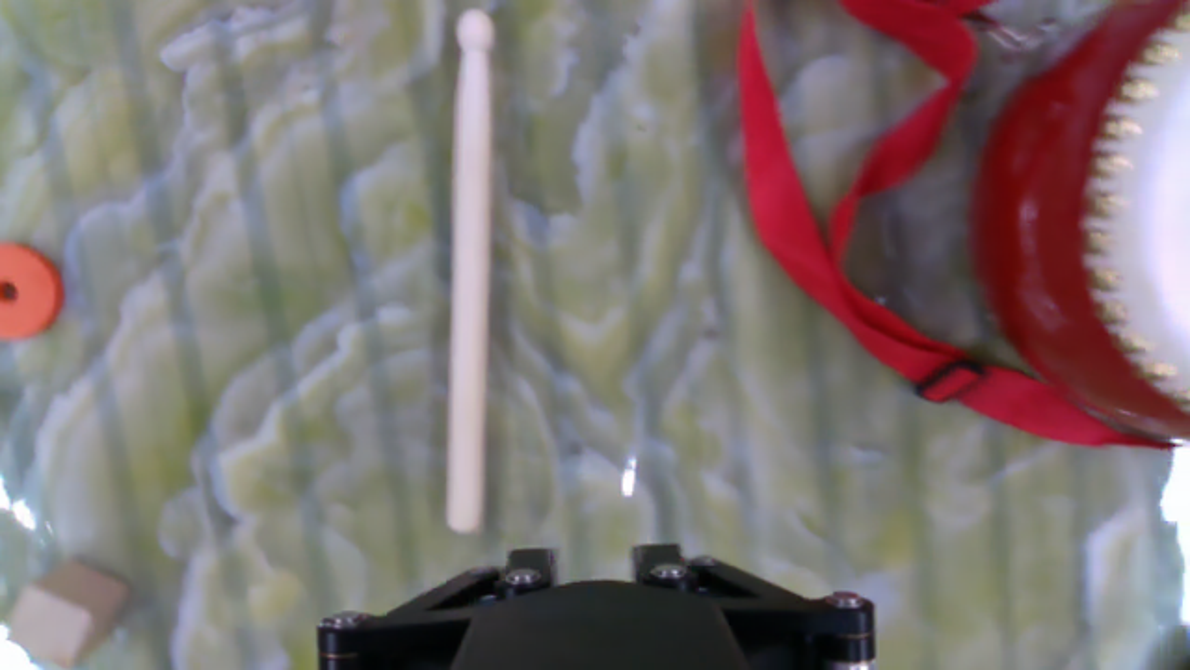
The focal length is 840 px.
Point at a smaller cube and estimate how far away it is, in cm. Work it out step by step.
Location: (67, 607)
Opposite edges: (22, 592), (107, 634)
Size in pixels = √((107 − 22)² + (634 − 592)²) = 95 px
True size ≈ 3.9 cm
Depth = focal length × true size / size in pixels = 840 × 3.9 / 95 = 34.5 cm
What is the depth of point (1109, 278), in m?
0.277
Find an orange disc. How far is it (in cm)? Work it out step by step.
Location: (30, 280)
Opposite edges: (32, 250), (32, 335)
Size in pixels = 335 − 250 = 85 px
True size ≈ 3.6 cm
Depth = focal length × true size / size in pixels = 840 × 3.6 / 85 = 35.6 cm
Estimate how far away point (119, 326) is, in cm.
36.7
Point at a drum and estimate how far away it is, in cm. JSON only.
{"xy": [1081, 235], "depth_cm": 28.3}
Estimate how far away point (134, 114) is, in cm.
35.5
